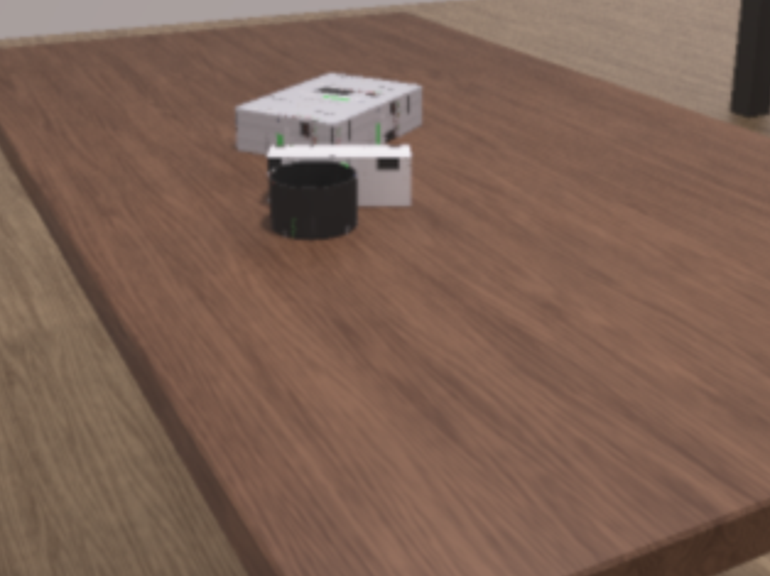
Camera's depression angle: 25 deg
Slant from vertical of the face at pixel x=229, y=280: 90 deg
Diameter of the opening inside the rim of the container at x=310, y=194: 5.9 centimetres
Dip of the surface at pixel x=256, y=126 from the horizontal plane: 89 deg
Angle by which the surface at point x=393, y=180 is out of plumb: 0 deg
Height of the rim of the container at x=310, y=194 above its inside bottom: 3.3 centimetres
